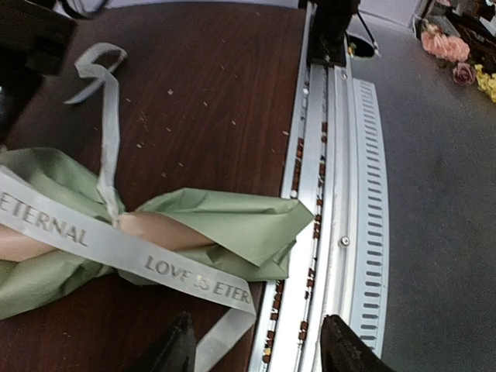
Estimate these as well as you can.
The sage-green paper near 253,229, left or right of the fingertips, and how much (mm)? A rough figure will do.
3 millimeters to the left.
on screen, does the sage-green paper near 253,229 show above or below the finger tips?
Above.
